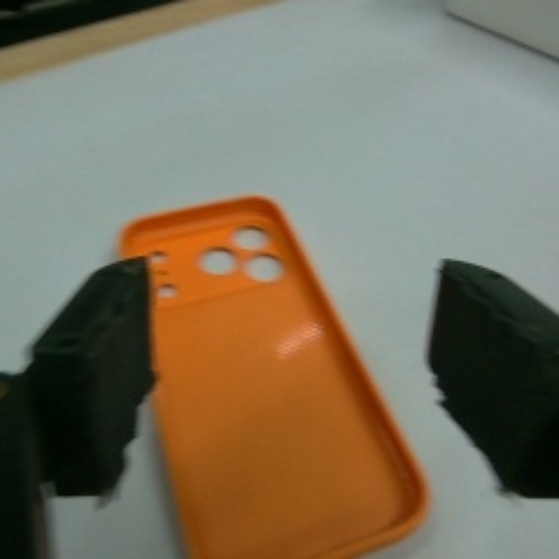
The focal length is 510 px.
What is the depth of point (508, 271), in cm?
22.5
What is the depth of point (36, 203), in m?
0.25
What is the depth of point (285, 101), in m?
0.32
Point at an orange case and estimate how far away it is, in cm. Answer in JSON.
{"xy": [299, 483], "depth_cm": 16.3}
